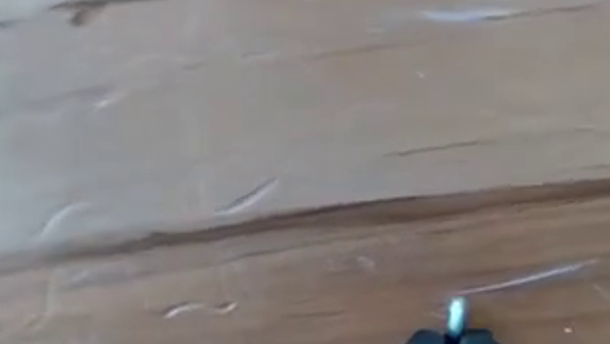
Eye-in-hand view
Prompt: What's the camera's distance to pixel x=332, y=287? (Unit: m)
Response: In this image, the depth of pixel x=332, y=287 is roughly 0.109 metres.

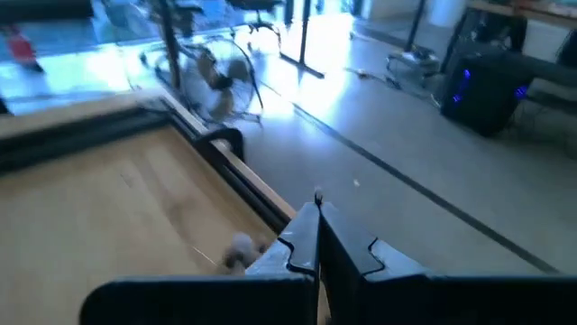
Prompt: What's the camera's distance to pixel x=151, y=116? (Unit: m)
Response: In this image, the depth of pixel x=151, y=116 is roughly 0.529 metres.

